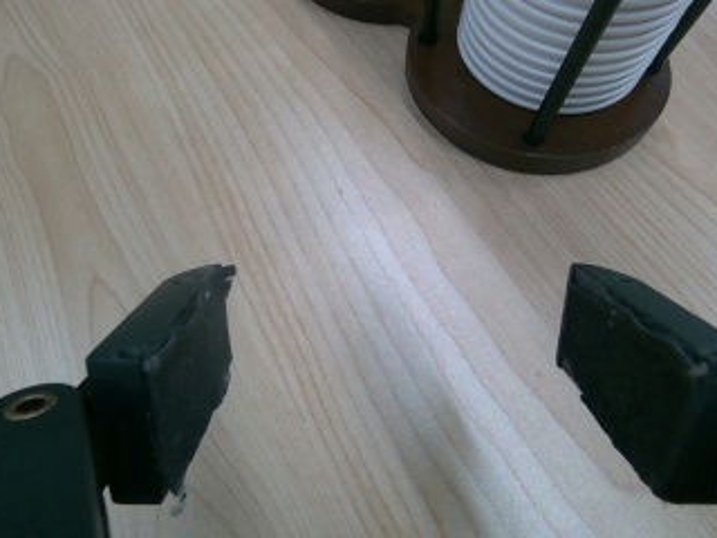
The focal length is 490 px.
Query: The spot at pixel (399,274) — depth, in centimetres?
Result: 17.4
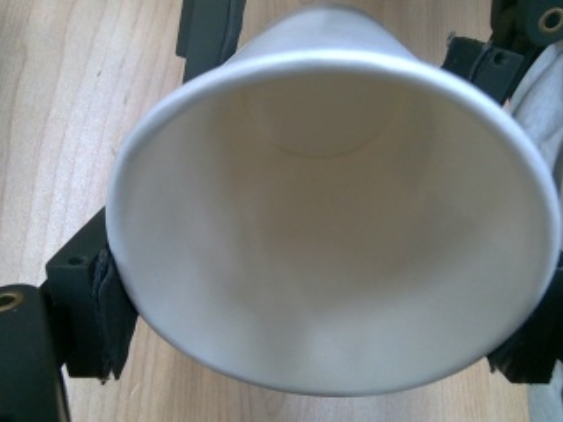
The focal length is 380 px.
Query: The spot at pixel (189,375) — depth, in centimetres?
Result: 15.2
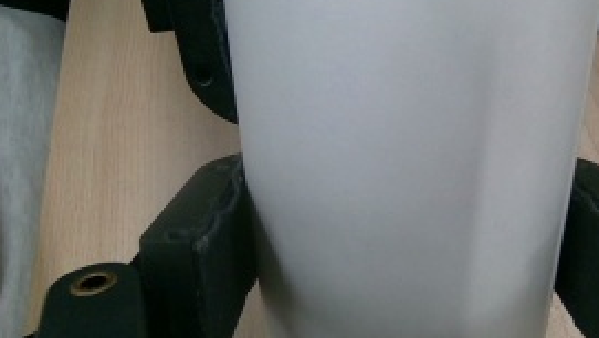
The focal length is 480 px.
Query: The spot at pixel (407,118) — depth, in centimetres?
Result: 5.8
